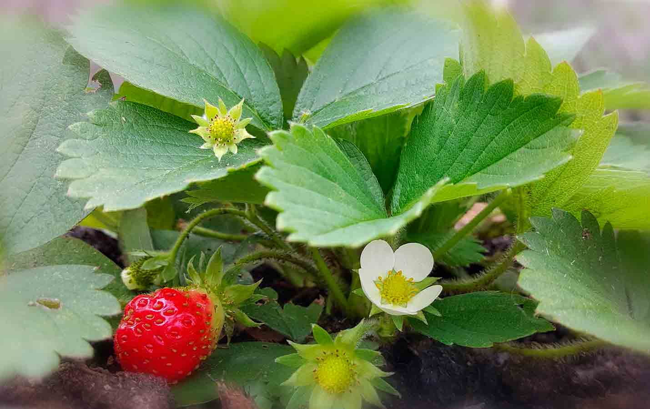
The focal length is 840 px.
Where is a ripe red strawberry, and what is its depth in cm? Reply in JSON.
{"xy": [168, 332], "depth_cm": 22.5}
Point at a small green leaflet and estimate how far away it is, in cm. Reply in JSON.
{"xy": [140, 156], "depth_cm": 22.1}
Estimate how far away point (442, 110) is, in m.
0.221
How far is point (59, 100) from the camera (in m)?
0.237
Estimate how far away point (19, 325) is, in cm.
19.9
